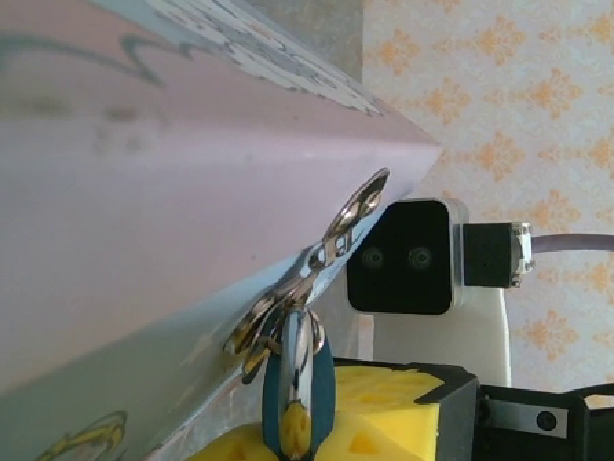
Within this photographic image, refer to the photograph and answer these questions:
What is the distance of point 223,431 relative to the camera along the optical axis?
1.087 ft

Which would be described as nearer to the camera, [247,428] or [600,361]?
[247,428]

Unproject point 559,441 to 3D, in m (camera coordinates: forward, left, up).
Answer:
(0.168, -0.079, -0.066)

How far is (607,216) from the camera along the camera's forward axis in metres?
0.626

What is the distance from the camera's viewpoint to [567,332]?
632 millimetres

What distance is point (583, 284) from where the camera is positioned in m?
0.630

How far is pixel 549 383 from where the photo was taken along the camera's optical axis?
63.5cm

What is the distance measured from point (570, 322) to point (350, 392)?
57.7cm

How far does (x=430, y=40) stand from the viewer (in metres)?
0.699

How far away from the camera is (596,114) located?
634 millimetres

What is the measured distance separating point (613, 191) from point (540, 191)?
3.01 inches

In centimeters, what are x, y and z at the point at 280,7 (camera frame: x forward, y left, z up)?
(41.8, 2.1, 17.0)

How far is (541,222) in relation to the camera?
25.49 inches

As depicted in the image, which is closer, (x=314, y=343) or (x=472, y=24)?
(x=314, y=343)

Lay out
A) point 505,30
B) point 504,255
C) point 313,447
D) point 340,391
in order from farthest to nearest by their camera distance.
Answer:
point 505,30, point 504,255, point 340,391, point 313,447

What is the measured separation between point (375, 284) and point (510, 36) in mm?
575

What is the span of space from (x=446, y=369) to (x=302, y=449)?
4.01 inches

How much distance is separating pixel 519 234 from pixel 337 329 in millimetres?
398

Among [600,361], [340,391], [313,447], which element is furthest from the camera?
[600,361]

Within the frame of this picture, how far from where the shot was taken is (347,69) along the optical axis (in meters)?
0.601

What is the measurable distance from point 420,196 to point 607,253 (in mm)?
222

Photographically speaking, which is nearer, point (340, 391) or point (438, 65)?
point (340, 391)

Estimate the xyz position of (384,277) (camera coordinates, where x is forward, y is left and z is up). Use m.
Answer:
(0.200, -0.028, -0.017)
